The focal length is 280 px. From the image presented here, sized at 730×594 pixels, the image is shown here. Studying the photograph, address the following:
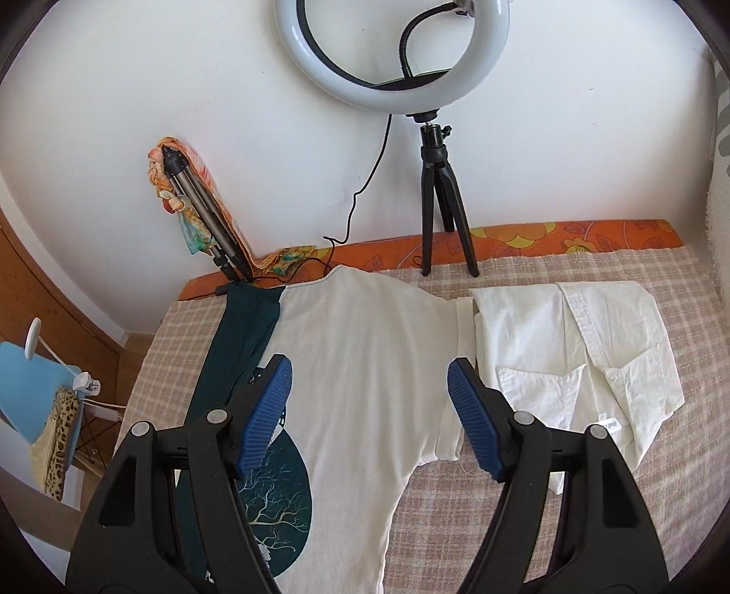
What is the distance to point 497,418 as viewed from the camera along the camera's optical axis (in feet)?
0.239

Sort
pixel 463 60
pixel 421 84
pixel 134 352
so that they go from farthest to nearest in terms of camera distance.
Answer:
pixel 134 352, pixel 421 84, pixel 463 60

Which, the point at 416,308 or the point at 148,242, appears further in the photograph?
the point at 148,242

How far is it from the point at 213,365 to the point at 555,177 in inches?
24.37

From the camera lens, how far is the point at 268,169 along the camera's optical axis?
1.322ft

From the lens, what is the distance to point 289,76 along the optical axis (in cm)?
28.4

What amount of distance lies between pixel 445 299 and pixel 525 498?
0.301 metres

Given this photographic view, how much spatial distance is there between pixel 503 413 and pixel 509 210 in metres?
0.420

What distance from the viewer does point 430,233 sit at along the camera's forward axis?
0.361 m

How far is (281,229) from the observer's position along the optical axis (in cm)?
50.2

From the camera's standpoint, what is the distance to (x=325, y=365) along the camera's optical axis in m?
0.354

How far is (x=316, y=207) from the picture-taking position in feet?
1.501

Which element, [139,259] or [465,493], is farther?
[139,259]

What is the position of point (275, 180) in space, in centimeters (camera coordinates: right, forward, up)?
(-15.0, 41.9, 18.2)

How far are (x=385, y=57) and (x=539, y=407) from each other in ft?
1.383

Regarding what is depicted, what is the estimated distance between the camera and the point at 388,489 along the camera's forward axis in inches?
9.03

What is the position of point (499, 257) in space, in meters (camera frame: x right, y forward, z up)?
(0.196, 0.387, 0.051)

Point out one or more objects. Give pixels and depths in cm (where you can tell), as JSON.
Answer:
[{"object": "folded white shirt", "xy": [584, 347], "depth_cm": 22.9}, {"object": "ring light", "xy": [388, 55]}]
